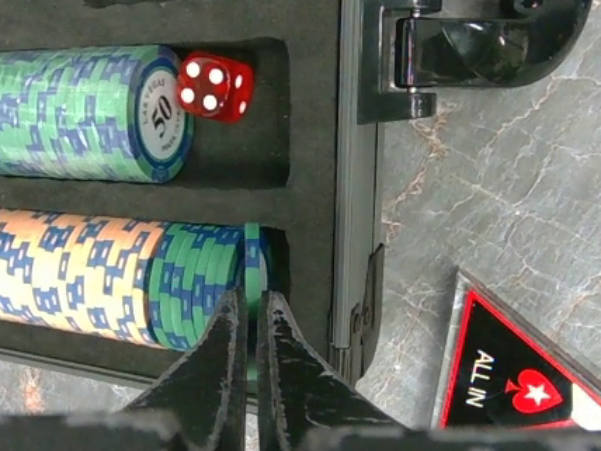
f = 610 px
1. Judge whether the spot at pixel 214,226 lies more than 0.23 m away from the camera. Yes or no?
no
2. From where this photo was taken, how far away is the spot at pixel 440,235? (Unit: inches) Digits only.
8.2
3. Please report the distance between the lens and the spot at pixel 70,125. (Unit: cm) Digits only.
16.5
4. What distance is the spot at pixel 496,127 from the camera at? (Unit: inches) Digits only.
7.7
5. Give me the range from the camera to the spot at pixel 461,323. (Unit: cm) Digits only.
20.3
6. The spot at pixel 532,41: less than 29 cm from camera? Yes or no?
yes
